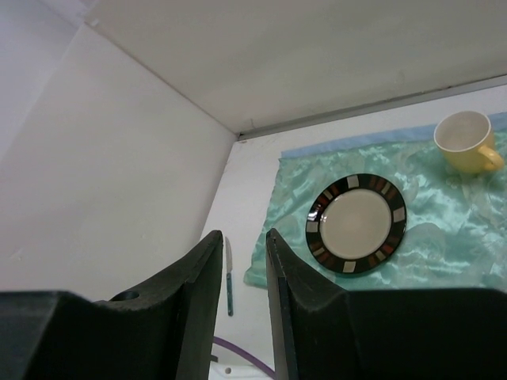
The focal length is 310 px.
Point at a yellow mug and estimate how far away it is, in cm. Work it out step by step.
Location: (463, 136)
Edges: (456, 113), (476, 173)
Size in pixels = sqrt((476 - 456)^2 + (173 - 113)^2) = 63 px
Real size: about 10.9 cm
Depth = focal length * real size / size in pixels = 310 * 10.9 / 63 = 53.6 cm
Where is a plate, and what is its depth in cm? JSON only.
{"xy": [356, 219], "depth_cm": 66.1}
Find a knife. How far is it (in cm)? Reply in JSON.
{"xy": [230, 288], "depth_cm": 82.9}
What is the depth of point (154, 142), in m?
0.943
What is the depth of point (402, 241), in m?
0.581
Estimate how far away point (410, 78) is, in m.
0.696
